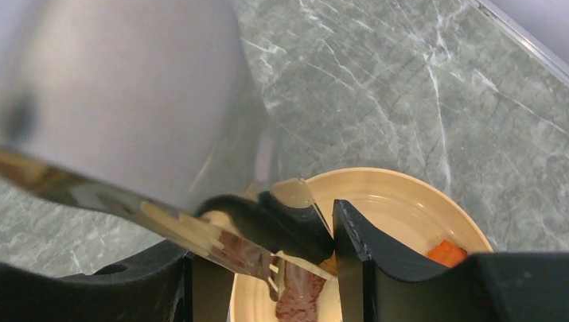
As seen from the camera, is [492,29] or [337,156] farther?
[492,29]

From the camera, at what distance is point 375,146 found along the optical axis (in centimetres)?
31.3

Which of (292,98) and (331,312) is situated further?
(292,98)

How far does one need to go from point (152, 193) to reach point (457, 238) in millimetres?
261

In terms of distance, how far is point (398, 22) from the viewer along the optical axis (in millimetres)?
362

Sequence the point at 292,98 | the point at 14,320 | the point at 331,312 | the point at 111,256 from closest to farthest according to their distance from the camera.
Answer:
the point at 14,320, the point at 331,312, the point at 111,256, the point at 292,98

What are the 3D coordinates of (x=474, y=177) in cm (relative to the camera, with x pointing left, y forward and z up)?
(-16.8, 29.6, -1.5)

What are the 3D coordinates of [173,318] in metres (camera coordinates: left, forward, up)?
(0.023, 0.073, -0.033)

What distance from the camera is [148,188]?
0.062 metres

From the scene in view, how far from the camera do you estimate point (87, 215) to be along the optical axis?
309 millimetres

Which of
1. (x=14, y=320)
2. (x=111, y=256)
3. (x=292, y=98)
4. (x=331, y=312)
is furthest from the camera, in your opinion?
(x=292, y=98)

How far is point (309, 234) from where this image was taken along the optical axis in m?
0.118

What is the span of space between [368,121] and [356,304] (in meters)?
0.252

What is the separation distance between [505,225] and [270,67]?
260 millimetres

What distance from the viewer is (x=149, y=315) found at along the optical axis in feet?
0.204

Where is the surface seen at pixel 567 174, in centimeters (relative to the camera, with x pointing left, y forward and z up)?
(-25.0, 29.1, -1.2)

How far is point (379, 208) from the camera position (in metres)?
0.282

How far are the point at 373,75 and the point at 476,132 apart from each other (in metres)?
0.110

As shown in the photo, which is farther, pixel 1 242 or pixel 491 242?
pixel 1 242

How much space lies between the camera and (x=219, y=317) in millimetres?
112

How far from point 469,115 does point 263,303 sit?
0.822 feet

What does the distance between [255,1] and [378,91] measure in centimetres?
17.2

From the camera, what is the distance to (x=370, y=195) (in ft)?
0.932
